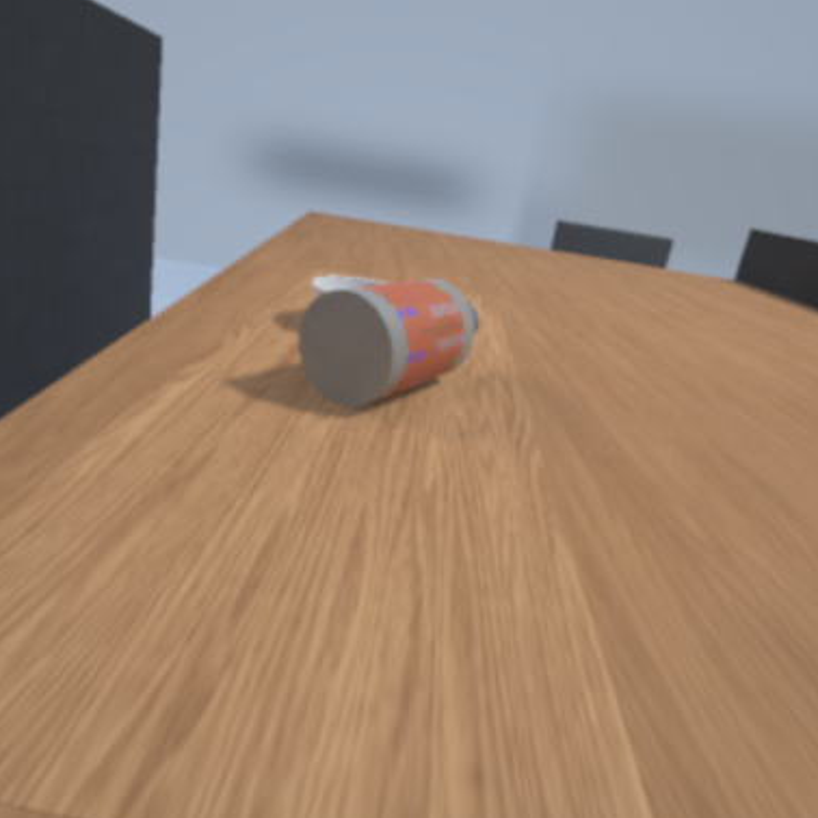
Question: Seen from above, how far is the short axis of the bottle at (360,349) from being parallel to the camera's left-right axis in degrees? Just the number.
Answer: 29

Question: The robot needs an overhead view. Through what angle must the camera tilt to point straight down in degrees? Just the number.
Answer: 69

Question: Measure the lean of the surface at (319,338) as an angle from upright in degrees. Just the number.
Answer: 0

